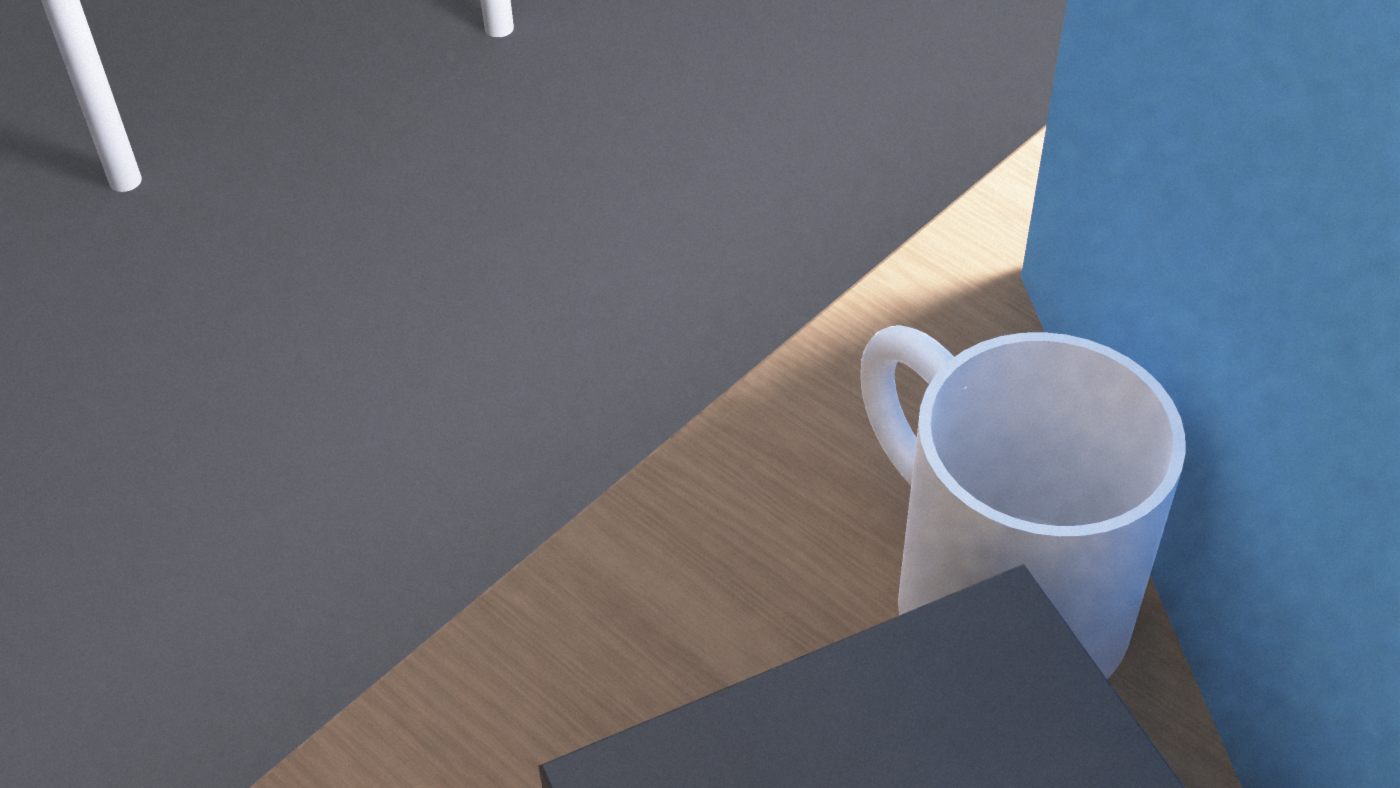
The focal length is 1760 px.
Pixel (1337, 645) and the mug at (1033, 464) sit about 12.1 centimetres from each other.
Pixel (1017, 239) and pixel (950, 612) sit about 23.5 centimetres from each other.
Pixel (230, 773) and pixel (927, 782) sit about 90.1 centimetres from each other.
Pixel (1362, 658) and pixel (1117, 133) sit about 16.4 centimetres from each other.
